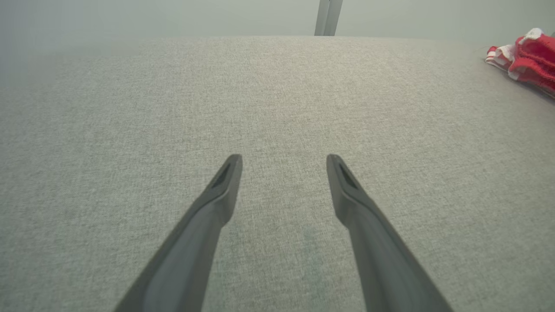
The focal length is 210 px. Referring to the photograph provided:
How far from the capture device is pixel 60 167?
0.502ft

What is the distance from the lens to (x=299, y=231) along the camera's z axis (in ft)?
0.448

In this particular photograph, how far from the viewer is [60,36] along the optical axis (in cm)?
53.5

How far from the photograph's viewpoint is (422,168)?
0.572 ft

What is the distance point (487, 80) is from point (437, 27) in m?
0.639

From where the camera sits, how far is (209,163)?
16.3cm

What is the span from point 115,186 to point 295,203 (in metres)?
0.127

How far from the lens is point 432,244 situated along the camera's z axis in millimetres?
138

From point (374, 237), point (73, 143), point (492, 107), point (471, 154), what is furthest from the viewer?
point (492, 107)

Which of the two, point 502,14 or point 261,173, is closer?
point 261,173

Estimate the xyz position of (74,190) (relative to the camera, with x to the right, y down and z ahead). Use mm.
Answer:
(-141, 29, 142)

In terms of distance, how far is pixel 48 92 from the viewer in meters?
0.219

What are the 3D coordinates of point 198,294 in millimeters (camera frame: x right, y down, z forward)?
(-24, 45, 63)

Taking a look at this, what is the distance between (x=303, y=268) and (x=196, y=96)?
18.3 centimetres

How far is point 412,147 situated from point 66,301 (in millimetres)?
262

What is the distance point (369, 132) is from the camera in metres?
0.196

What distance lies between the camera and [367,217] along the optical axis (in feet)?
0.228

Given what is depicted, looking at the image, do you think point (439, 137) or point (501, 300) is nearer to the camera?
point (501, 300)

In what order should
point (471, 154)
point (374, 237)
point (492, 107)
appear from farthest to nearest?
1. point (492, 107)
2. point (471, 154)
3. point (374, 237)

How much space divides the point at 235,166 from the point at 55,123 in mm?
208

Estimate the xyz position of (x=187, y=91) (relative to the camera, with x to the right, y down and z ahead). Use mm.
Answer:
(-93, -60, 221)
